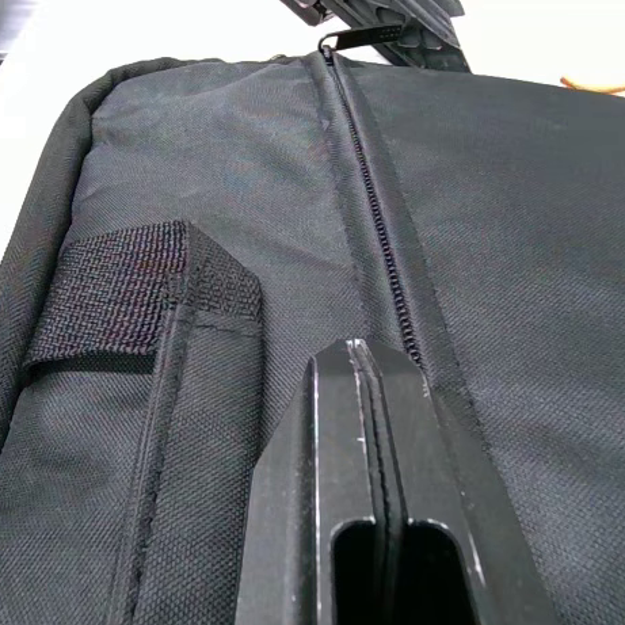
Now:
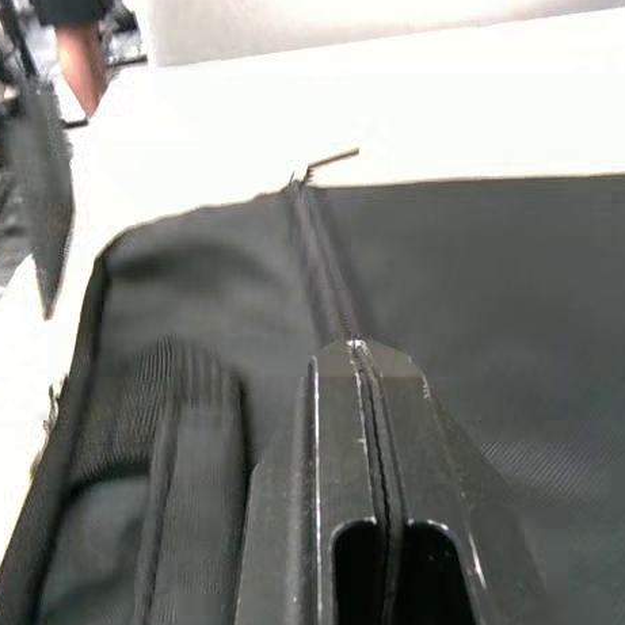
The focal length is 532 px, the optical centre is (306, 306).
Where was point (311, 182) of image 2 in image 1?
[340, 51]
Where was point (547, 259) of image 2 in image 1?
[608, 193]
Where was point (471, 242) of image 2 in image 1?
[525, 158]
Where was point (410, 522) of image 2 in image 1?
on the gripper
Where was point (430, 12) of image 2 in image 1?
out of view
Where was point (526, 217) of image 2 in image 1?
[587, 142]
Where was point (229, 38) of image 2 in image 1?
out of view
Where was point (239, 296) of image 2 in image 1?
[253, 176]
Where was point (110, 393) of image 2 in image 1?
[89, 270]
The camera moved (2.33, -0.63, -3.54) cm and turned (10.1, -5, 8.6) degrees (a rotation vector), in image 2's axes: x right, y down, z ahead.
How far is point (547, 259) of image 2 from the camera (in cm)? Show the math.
Match in image 1: (608, 193)
Lens distortion: small
Corrected for the turn = (608, 193) rotated by (-10.1, 5, -8.6) degrees = (648, 237)
Shift in x = 648 - 547 = 101 px
Pixels from centre = 648 - 306 = 342 px
Depth = (focal length * move right - pixels from centre * move ahead) / shift = (532 * 2.33 - 342 * (-3.54)) / 101 = (1239.56 - (-1210.68)) / 101 = 2450.24 / 101 = 24.3 cm
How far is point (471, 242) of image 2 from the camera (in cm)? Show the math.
Match in image 1: (525, 158)
Lens distortion: small
Corrected for the turn = (525, 158) rotated by (-10.1, 5, -8.6) degrees = (554, 217)
Shift in x = 554 - 471 = 83 px
Pixels from centre = 554 - 306 = 248 px
Depth = (focal length * move right - pixels from centre * move ahead) / shift = (532 * 2.33 - 248 * (-3.54)) / 83 = (1239.56 - (-877.92)) / 83 = 2117.48 / 83 = 25.5 cm
